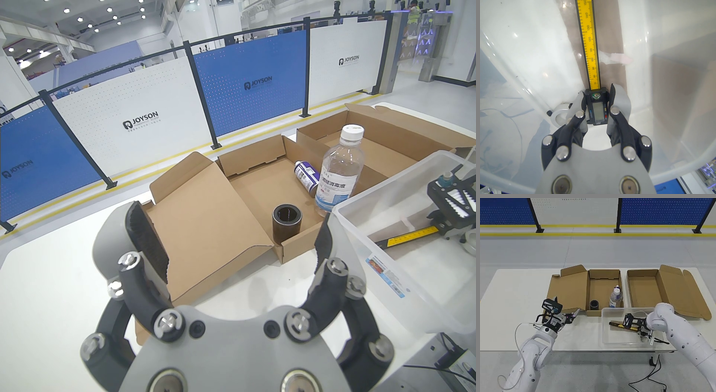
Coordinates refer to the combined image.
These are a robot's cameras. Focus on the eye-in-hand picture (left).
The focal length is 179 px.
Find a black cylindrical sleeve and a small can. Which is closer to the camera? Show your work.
Black cylindrical sleeve: at (286, 221), depth ≈ 29.9 cm
Small can: at (305, 175), depth ≈ 42.1 cm
Compare the depths: 29.9 < 42.1
Answer: black cylindrical sleeve
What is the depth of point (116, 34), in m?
2.578
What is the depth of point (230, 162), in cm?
50.6
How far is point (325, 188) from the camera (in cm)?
32.6
